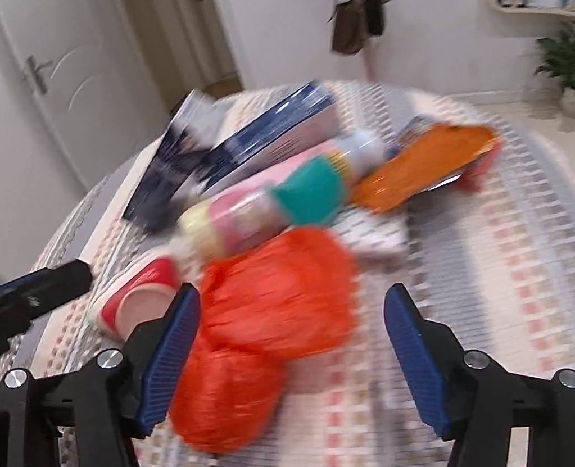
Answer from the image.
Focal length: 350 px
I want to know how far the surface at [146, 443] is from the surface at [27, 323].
Approximately 120 millimeters.

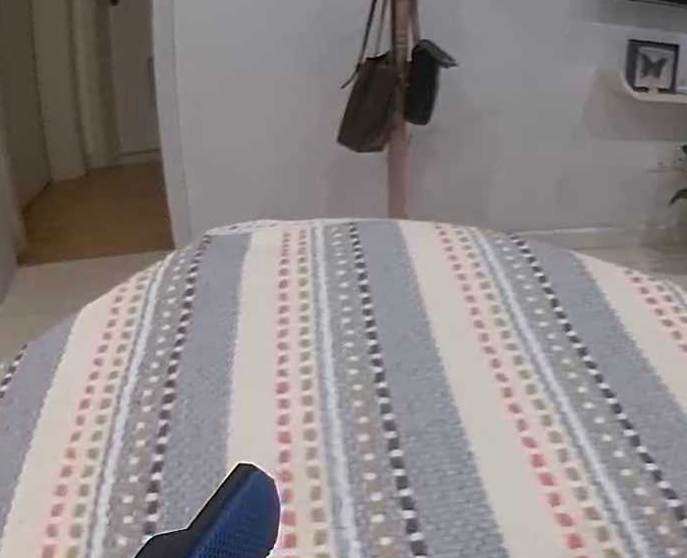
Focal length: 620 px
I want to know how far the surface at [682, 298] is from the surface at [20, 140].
Approximately 3081 millimeters.

